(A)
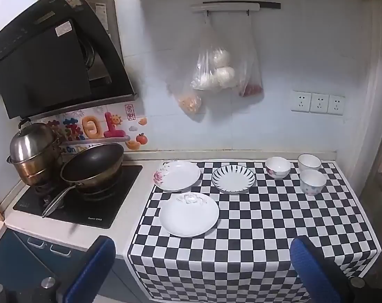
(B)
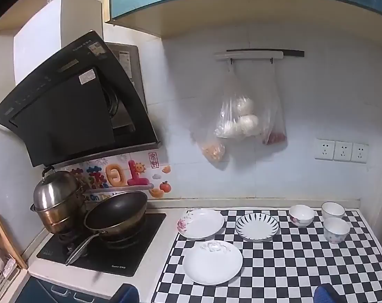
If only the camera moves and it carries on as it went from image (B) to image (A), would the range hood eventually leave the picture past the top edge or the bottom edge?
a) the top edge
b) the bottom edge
a) the top edge

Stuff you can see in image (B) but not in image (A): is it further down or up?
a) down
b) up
b) up

